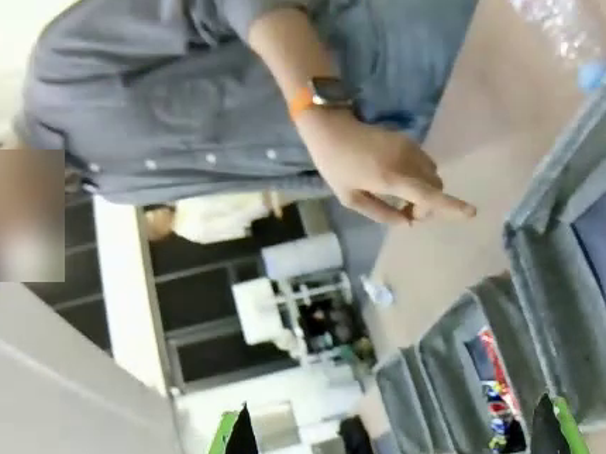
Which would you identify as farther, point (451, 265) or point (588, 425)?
point (451, 265)

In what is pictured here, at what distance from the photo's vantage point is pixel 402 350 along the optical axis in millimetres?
906

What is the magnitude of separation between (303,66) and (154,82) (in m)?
0.269

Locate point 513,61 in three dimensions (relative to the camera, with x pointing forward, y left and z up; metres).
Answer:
(0.520, -0.227, 0.188)

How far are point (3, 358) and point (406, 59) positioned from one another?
2759mm

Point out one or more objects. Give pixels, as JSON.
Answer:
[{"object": "small clear bottle", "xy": [551, 6]}]

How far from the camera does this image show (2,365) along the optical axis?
2.493 metres

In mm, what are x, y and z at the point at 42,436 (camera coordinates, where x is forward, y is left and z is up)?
(2683, 1605, -1210)

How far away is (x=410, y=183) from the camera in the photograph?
0.460m

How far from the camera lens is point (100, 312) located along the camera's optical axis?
21.492ft

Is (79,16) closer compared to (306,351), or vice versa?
(79,16)

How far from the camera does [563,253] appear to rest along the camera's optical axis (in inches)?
19.05

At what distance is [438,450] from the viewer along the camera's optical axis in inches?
32.88

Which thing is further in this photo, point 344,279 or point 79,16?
point 344,279

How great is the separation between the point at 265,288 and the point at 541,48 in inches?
224.58

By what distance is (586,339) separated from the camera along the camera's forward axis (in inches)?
17.66

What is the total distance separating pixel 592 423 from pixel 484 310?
0.683ft

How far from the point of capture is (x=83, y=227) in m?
7.205
